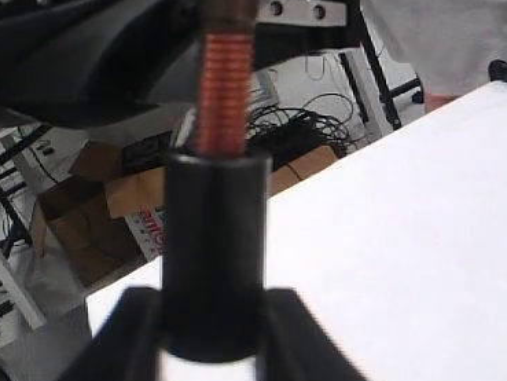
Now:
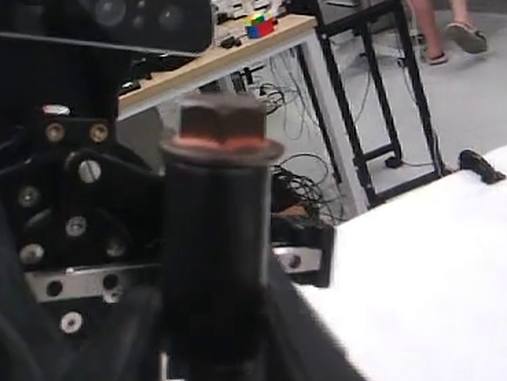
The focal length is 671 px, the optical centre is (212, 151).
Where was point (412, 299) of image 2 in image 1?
[447, 206]
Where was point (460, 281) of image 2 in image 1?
[495, 185]
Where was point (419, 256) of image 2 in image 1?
[452, 165]
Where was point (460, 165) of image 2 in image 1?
[490, 78]
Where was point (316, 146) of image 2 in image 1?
[340, 86]
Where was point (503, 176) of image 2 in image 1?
out of view
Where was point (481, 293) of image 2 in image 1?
out of view
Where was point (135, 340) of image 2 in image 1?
on the gripper
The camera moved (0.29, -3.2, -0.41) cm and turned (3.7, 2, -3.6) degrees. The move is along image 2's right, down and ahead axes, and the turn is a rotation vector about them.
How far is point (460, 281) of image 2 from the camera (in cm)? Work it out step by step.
Match in image 1: (495, 185)
Lens distortion: small
With the camera's turn undone = (495, 185) rotated by (-3.7, -2, 3.6) degrees = (465, 245)
Disparity in y = 245 - 281 = -36 px
Pixels from centre = 245 - 151 = 94 px
Depth = (focal length * move down - pixels from centre * move ahead) / disparity = (671 * (-3.2) - 94 * (-0.41)) / (-36) = (-2147.2 - (-38.54)) / (-36) = -2108.66 / (-36) = 58.6 cm
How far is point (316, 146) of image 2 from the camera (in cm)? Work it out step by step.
Match in image 1: (340, 86)
Lens distortion: small
With the camera's turn undone = (340, 86) rotated by (-3.7, -2, 3.6) degrees = (318, 137)
Disparity in y = 137 - 146 = -9 px, too small to triangulate
Estimated depth ~ 274.4 cm
